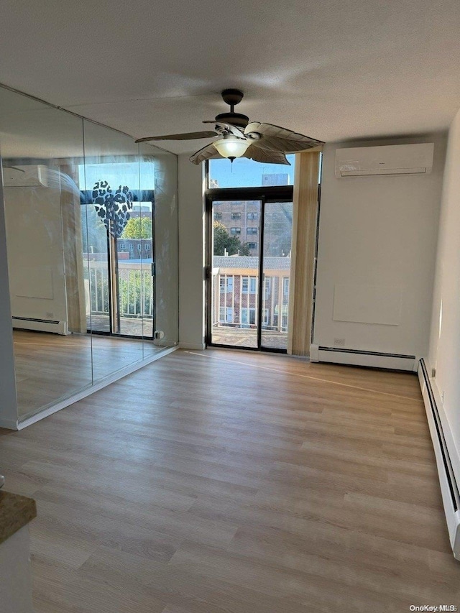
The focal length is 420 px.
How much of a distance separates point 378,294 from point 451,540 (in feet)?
10.2

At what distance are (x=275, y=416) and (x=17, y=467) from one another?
6.46 feet

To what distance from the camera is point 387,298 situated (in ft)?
15.7

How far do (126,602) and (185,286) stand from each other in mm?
4254

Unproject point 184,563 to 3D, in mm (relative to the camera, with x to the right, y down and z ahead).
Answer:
(-213, 1199, 1967)

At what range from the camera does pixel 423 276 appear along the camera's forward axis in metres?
4.64

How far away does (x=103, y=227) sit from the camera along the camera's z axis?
4141 millimetres

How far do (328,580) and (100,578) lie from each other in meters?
1.01

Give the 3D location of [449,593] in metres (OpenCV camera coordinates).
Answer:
(0.94, 1.23, 1.80)

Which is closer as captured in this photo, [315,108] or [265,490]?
[265,490]

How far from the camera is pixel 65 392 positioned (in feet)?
12.5

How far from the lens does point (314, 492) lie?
2525mm

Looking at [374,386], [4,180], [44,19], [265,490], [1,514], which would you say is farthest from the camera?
[374,386]

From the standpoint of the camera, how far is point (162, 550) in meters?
2.04

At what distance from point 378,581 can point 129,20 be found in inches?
116

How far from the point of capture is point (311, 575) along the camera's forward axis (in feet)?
6.24

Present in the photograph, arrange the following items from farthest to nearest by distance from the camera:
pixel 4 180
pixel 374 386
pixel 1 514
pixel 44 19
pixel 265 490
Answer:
pixel 374 386, pixel 4 180, pixel 265 490, pixel 44 19, pixel 1 514

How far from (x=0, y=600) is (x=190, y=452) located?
2.08 meters

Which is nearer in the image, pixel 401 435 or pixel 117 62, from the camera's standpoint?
pixel 117 62

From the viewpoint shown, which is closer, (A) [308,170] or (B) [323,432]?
(B) [323,432]

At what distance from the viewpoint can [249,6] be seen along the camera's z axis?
1.99 metres

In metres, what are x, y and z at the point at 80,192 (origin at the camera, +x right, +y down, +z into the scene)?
(-1.34, -1.02, 3.78)

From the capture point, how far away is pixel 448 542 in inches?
83.1
